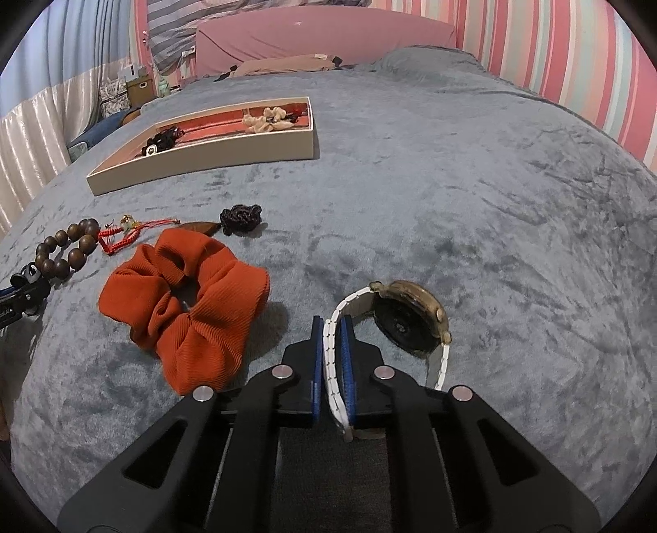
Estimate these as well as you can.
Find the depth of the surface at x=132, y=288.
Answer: 0.096 meters.
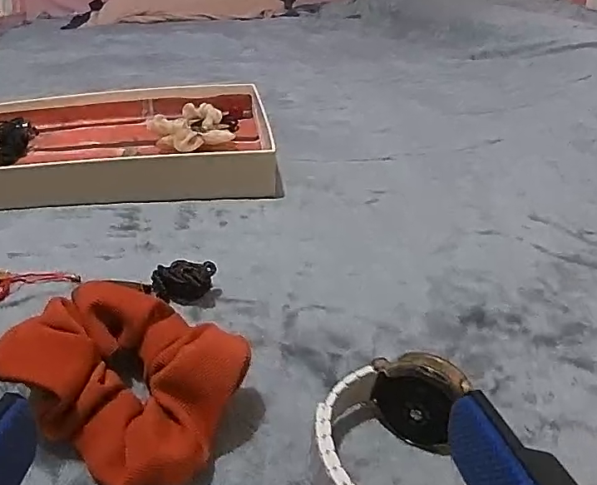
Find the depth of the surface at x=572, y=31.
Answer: 0.705 meters.
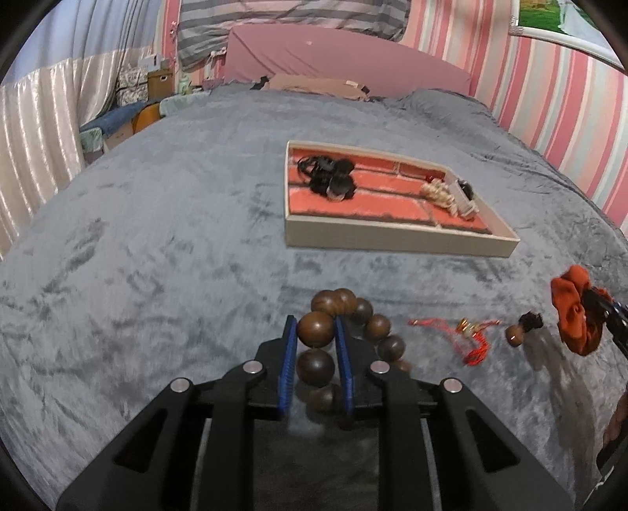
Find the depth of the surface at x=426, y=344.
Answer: 0.170 meters.
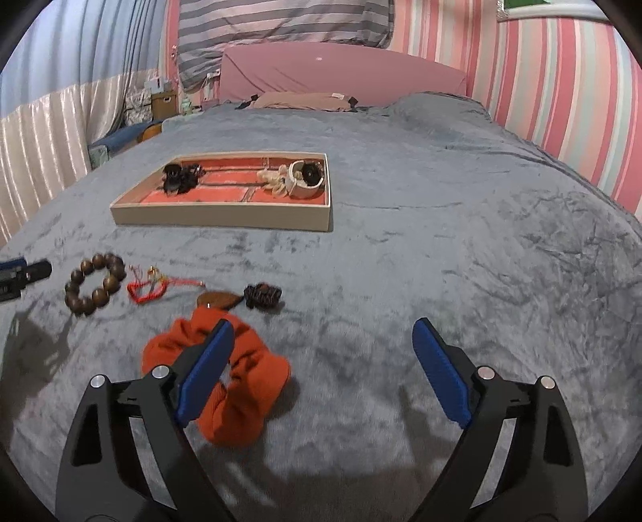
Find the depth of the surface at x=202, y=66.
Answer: 1.449 meters.
